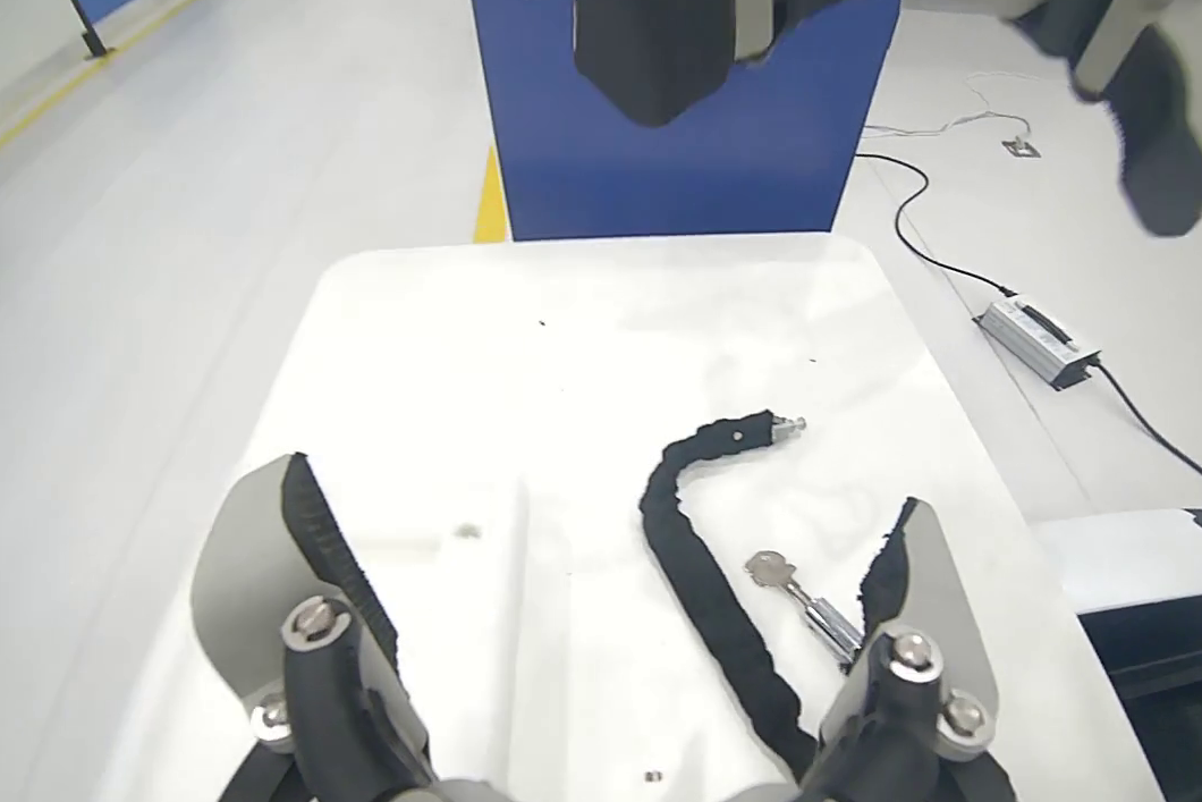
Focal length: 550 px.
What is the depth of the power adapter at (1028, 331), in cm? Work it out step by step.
Real span ~ 28.7 cm
Edges: (992, 302), (1086, 377)
Span in the image = sqrt((1086 - 992)**2 + (377 - 302)**2) = 120 px
Depth = focal length * real span / span in the image = 550 * 28.7 / 120 = 131.5 cm
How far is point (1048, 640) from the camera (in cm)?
33.7
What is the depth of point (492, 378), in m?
0.481
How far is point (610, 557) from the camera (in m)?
0.378
